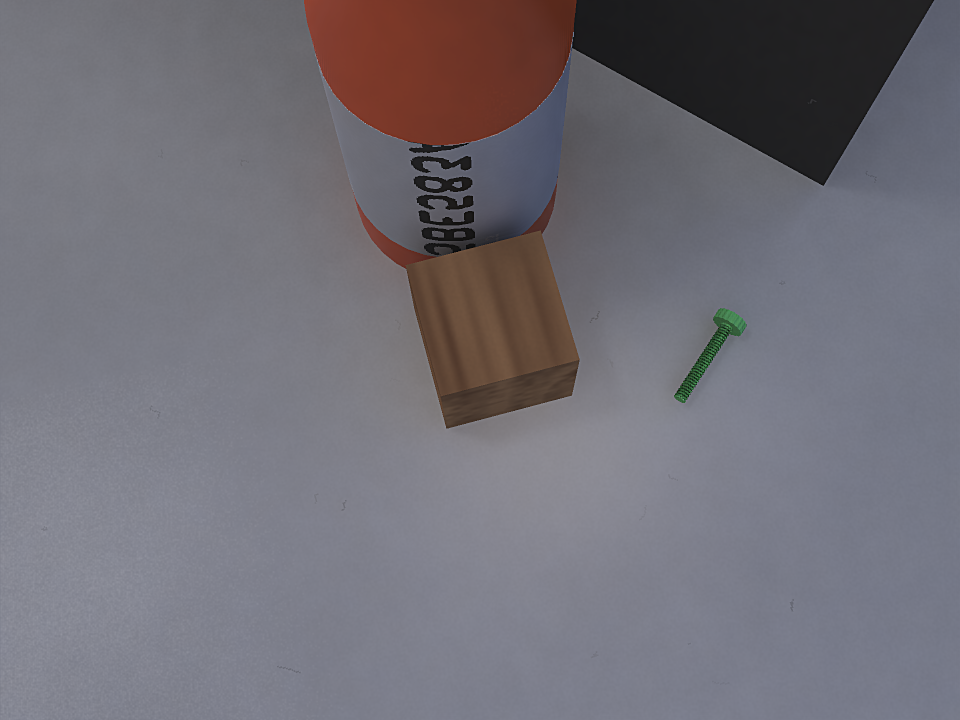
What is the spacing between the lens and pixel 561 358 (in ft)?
0.852

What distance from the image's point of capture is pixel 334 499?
0.281 m

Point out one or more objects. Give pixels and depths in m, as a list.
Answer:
- bolt (725, 328): 0.286 m

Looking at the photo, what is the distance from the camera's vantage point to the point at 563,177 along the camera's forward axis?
11.88 inches

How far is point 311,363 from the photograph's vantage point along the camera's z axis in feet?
0.952

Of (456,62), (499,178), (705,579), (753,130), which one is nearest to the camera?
(456,62)

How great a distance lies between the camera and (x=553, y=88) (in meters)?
0.229

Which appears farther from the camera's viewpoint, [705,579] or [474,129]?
[705,579]

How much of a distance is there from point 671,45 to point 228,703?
17.0 cm

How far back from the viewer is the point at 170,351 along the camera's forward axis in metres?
0.291

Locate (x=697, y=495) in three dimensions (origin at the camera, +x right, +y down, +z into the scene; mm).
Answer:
(47, 29, 281)

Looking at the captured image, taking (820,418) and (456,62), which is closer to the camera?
(456,62)

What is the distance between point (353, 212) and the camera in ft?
0.984

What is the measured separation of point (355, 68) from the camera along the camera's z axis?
21.4 centimetres

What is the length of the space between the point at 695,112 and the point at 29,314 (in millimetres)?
161

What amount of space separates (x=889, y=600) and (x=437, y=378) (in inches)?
4.22

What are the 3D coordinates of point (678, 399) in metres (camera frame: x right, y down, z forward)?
(0.043, 0.009, 0.283)
